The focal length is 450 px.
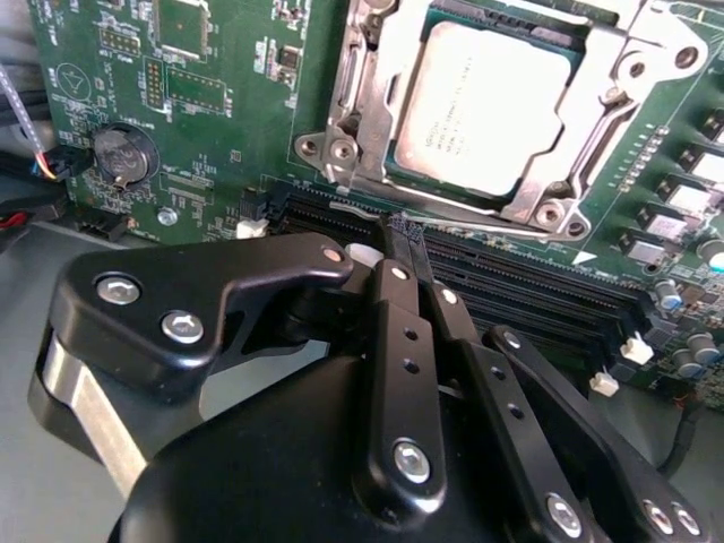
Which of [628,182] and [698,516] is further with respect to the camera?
[628,182]

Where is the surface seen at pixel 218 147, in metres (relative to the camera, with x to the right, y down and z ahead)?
(-0.050, -0.043, 0.158)

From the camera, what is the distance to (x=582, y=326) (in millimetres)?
170

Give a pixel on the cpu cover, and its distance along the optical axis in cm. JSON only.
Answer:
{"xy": [362, 92], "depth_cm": 13.1}

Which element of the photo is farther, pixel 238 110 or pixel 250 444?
pixel 238 110

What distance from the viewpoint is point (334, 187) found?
158mm

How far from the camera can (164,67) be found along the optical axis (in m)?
0.144

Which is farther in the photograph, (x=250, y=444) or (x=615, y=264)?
(x=615, y=264)

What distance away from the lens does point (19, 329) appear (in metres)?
0.148

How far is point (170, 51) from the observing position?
0.141 metres

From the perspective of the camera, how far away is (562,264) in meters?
0.161

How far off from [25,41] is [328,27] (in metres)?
0.121

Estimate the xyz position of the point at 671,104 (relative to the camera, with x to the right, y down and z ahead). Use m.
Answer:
(0.087, -0.046, 0.124)

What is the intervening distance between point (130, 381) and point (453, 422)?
0.189 feet

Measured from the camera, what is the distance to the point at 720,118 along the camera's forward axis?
12.1 centimetres

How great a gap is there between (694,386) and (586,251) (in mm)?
87

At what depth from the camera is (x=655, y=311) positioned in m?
0.156

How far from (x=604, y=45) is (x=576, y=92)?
12 millimetres
